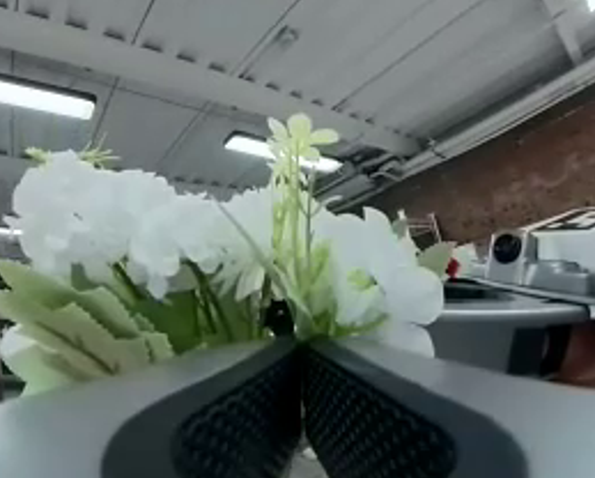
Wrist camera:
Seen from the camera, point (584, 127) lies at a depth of 102.3in.
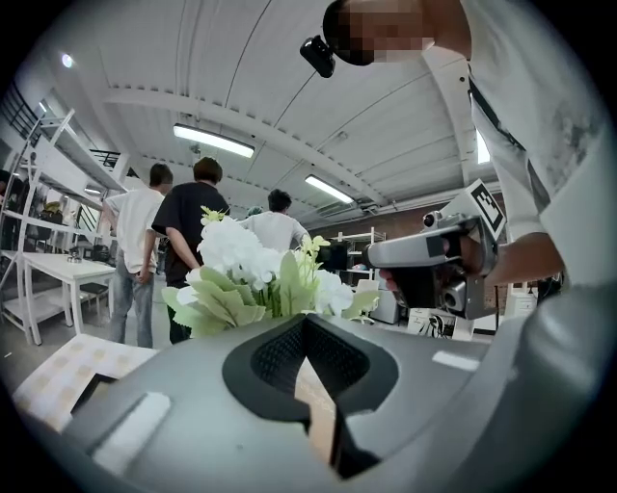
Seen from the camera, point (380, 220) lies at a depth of 148.7in.
